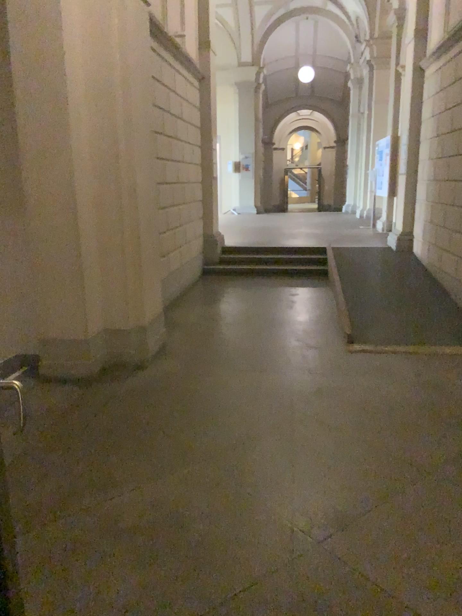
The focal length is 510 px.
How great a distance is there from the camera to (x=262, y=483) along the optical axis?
101 inches

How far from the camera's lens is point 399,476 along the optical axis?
264 centimetres

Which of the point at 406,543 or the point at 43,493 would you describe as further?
the point at 43,493

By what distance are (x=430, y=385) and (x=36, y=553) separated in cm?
289

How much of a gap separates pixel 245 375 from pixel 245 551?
79.2 inches

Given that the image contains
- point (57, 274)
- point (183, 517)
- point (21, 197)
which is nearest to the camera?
point (183, 517)

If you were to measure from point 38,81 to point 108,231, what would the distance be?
1128mm

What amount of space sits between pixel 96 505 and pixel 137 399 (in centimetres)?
124

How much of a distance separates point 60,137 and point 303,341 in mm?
2735

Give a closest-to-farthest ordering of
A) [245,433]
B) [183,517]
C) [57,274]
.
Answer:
[183,517] → [245,433] → [57,274]

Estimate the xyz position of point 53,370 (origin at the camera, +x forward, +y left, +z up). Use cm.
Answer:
(392, 135, -53)

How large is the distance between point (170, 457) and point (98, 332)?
154cm

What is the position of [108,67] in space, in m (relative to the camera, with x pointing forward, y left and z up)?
(3.74, 0.89, 1.70)

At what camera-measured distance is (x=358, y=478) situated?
262cm

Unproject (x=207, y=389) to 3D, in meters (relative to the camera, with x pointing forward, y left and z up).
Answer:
(3.79, 0.17, -0.65)

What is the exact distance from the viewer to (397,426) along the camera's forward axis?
3.19 meters

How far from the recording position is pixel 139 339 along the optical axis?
13.9ft

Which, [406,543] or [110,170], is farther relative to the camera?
[110,170]

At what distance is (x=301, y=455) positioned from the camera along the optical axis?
2.86 metres

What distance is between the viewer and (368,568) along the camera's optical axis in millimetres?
2014

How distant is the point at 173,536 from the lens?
2197 millimetres

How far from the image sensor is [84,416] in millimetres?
3326

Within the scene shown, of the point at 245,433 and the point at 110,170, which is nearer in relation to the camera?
the point at 245,433
